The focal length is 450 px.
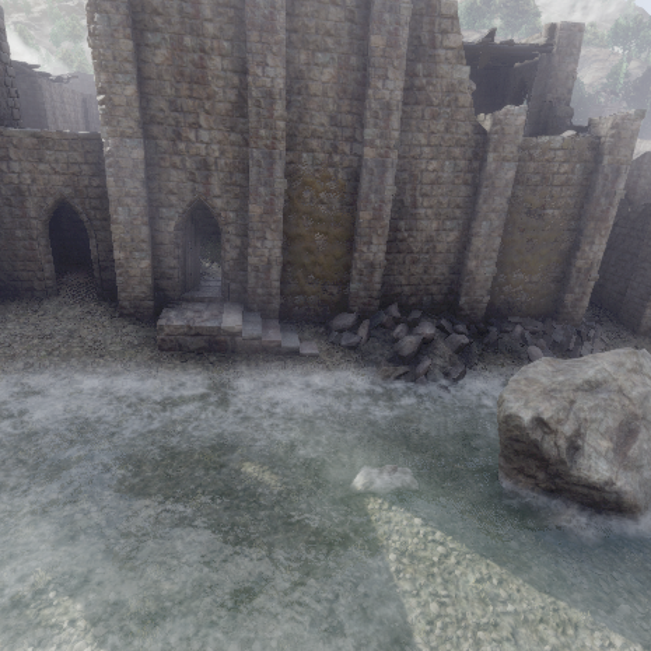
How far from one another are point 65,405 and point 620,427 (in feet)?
53.5

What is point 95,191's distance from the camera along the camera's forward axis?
16.9m

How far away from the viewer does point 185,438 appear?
517 inches

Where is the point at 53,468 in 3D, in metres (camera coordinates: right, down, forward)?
(-7.04, 3.69, 11.62)

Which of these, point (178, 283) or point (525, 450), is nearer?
point (525, 450)

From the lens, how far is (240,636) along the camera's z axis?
8510 mm

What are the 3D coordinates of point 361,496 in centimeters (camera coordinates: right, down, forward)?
(96, 454, 1208)

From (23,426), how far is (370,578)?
1038 cm

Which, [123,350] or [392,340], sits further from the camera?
[392,340]

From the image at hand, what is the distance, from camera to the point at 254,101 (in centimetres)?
1543

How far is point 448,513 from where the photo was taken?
11.9m

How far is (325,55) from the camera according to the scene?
15.6 metres

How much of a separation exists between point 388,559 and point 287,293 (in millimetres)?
11112

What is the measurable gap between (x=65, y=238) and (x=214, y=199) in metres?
8.47

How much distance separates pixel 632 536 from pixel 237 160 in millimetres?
16810

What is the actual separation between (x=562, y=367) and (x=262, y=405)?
9427mm

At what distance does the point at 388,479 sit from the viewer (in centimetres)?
1235

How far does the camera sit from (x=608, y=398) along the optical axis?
42.8ft

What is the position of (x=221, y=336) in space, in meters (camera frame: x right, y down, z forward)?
(-3.85, 0.40, 16.58)

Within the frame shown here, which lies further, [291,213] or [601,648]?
[291,213]

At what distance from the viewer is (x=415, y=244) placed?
61.9ft

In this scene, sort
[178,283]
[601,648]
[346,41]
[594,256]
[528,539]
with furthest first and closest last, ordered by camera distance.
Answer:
[594,256] > [178,283] > [346,41] > [528,539] > [601,648]

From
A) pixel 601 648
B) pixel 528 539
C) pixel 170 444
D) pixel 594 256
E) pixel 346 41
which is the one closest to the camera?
pixel 601 648
